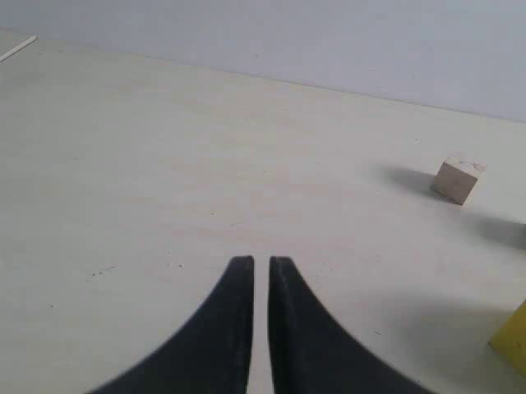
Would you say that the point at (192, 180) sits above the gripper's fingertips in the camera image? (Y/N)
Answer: Y
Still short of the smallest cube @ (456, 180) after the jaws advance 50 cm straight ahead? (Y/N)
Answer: N
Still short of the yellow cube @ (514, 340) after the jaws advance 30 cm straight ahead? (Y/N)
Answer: N
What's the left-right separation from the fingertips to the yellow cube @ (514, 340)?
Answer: Right: 182 mm
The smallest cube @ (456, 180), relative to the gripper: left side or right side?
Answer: Right
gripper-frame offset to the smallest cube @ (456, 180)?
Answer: Right: 215 mm / down: 89 mm / forward: 324 mm
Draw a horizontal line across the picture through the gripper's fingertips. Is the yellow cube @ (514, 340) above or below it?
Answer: Below
